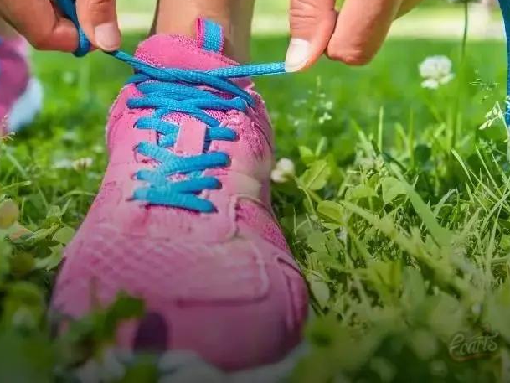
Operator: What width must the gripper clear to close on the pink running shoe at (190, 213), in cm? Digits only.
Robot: 8.3
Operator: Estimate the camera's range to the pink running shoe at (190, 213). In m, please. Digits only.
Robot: 0.570
